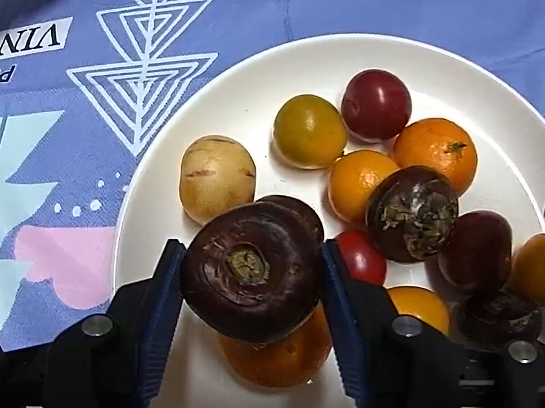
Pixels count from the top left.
Input: In the camera image, which one lacks the other on its right side: the large orange located at x=437, y=143 or the dark purple round fruit located at x=250, y=275?
Output: the large orange
Input: If the camera fired its flash, would the dark purple round fruit located at x=250, y=275 catch less of that light than the large orange located at x=437, y=143?
Output: no
Input: If the large orange located at x=437, y=143 drifted to the right in the image and the dark purple round fruit located at x=250, y=275 didn't move, would the two get closer horizontally?
Output: no
Input: To focus on the large orange located at x=437, y=143 instead of the dark purple round fruit located at x=250, y=275, should a photographer set the lens farther or nearer?
Output: farther
